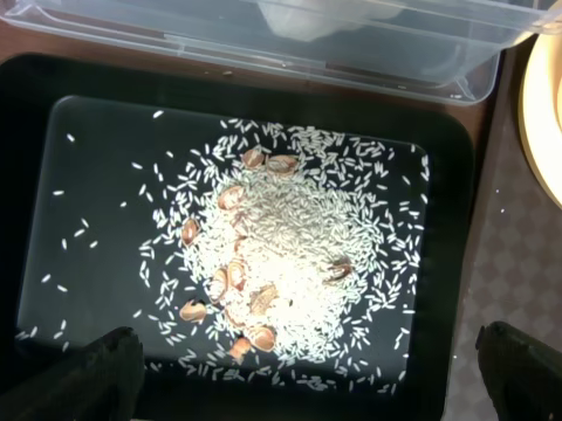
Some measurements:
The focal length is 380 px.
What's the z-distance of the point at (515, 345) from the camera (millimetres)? Around 73 millimetres
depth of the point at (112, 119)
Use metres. Around 0.250 metres
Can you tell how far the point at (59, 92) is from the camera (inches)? Around 9.6 inches
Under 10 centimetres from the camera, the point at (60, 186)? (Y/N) N
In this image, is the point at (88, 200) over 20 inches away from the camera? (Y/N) N
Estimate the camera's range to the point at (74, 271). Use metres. Around 0.247 metres
